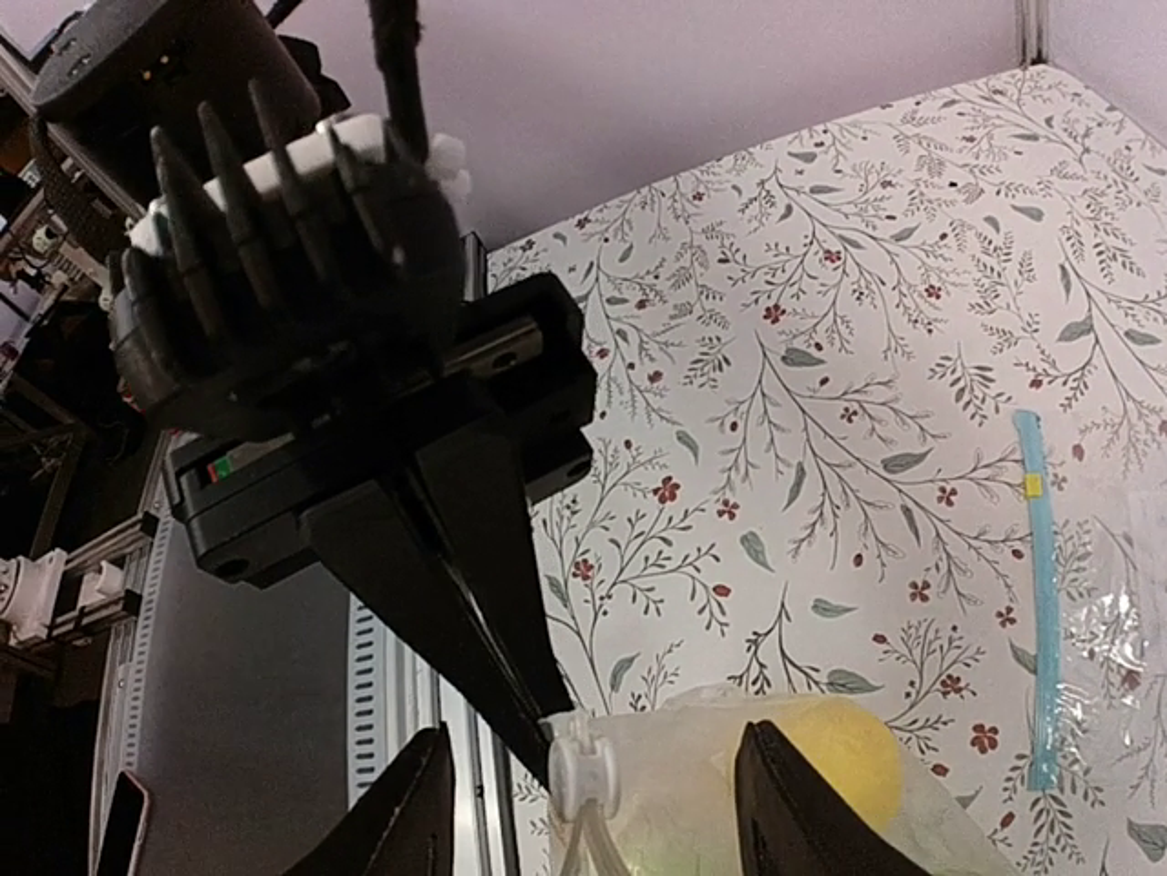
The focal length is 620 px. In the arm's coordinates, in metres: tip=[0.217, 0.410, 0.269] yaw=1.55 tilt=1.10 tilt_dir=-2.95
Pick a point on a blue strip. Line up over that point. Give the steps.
Blue strip: pixel (1043, 767)
Where the gripper would land: (779, 787)
Offset right in the picture ≈ 0.146 m
Offset up in the picture ≈ -0.022 m, ignoring height (the point only appears above the landing spot because of the viewpoint)
Picture right, in the arm's axes = (cos(yaw), sin(yaw)) = (cos(1.55), sin(1.55)) = (0.021, 1.000)
Picture up, in the arm's axes = (-sin(yaw), cos(yaw)) = (-1.000, 0.021)
Move = offset right × picture right + offset up × picture up = 0.146 × (0.021, 1.000) + (-0.022) × (-1.000, 0.021) = (0.025, 0.146) m
Goal = tip + move = (0.217, 0.410) + (0.025, 0.146) = (0.242, 0.556) m
Distance to move = √(0.025² + 0.146²) = 0.148 m
Lined up before the move (within 0.02 m)? 0.148 ≥ 0.02, so no
